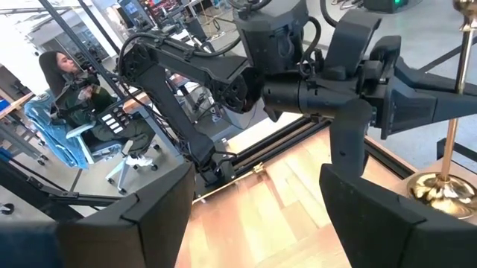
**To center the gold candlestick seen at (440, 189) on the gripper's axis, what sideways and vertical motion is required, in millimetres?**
Right: 226 millimetres and down: 105 millimetres

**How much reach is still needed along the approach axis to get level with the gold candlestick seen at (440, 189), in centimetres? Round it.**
Around 14 centimetres

